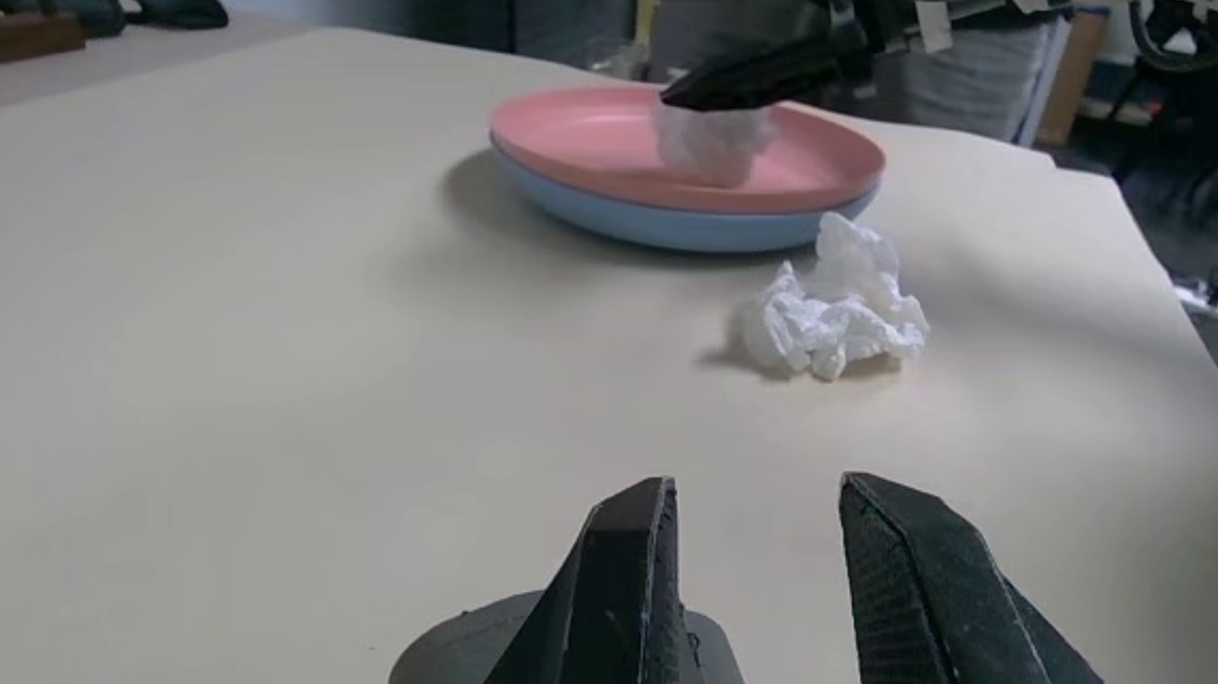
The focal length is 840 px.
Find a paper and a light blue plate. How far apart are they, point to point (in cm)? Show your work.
Paper: pixel (840, 316), depth ≈ 31.3 cm
Light blue plate: pixel (642, 224), depth ≈ 35.2 cm
Difference across the image ≈ 8.7 cm
Depth difference = 35.2 − 31.3 = 3.9 cm
Total distance = √(difference across the image² + depth difference²) = √(8.7² + 3.9²) = 9.5 cm
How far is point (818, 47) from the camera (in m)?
0.325
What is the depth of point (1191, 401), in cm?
31.1
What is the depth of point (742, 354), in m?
0.303
